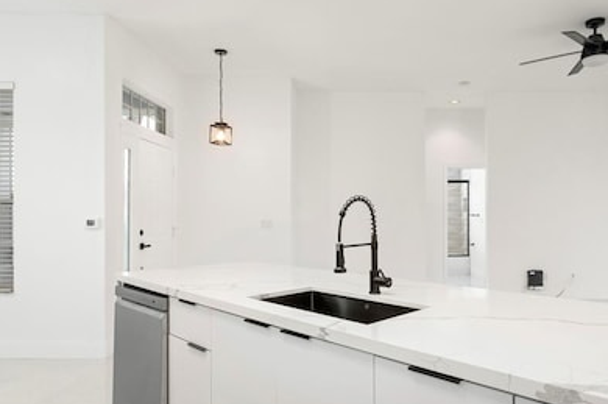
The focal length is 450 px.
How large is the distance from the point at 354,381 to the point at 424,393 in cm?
23

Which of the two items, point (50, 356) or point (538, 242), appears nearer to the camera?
point (50, 356)

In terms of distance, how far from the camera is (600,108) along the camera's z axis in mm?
5901

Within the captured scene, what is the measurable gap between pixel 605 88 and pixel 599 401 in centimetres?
641

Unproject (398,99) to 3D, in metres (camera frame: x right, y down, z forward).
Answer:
(1.35, -1.44, 6.22)

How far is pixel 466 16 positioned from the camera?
3.73 meters

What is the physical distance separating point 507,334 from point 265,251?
455 cm

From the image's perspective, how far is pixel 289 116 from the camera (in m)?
5.56

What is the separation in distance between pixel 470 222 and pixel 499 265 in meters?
2.19

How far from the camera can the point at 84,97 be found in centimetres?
396

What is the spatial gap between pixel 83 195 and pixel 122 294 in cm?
181

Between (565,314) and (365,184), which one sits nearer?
(565,314)

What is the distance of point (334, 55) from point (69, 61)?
8.11 ft

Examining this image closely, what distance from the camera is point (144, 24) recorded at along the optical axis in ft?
13.7

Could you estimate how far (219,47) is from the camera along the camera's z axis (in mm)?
4660

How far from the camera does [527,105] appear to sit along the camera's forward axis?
6051 millimetres

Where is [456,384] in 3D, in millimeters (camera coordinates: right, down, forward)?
(349, 417, 983)

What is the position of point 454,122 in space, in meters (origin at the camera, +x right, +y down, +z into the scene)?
(2.49, -1.30, 7.14)

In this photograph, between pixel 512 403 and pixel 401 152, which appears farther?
pixel 401 152

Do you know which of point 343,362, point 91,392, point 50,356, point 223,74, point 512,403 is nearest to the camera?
point 512,403

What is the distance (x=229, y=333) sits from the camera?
5.59 ft

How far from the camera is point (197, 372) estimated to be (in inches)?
73.5

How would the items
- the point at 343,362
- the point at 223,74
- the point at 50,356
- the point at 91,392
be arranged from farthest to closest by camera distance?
the point at 223,74 > the point at 50,356 > the point at 91,392 > the point at 343,362
